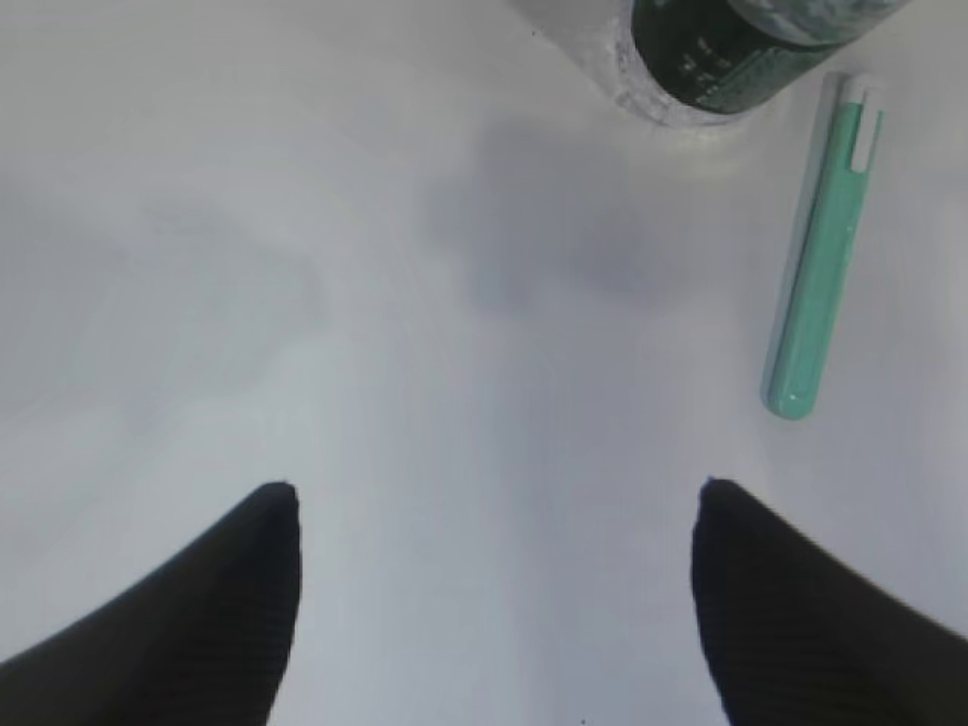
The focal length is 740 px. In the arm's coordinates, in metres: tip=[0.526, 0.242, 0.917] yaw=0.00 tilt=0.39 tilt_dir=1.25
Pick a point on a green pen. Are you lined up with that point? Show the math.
Green pen: at (822, 250)
Where the gripper would land: (440, 439)
Gap right in the image ≈ 0.136 m
Gap up in the image ≈ 0.069 m
Image right, in the arm's axes = (cos(yaw), sin(yaw)) = (cos(0.00), sin(0.00)) = (1.000, 0.000)
Image up, in the arm's axes = (-sin(yaw), cos(yaw)) = (0.000, 1.000)
Move = gap right × image right + gap up × image up = 0.136 × (1.000, 0.000) + 0.069 × (0.000, 1.000) = (0.136, 0.069) m
Target = tip + move = (0.526, 0.242) + (0.136, 0.069) = (0.662, 0.311) m
Distance to move = √(0.136² + 0.069²) = 0.153 m
Lined up (within 0.02 m)? 0.153 ≥ 0.02, so no
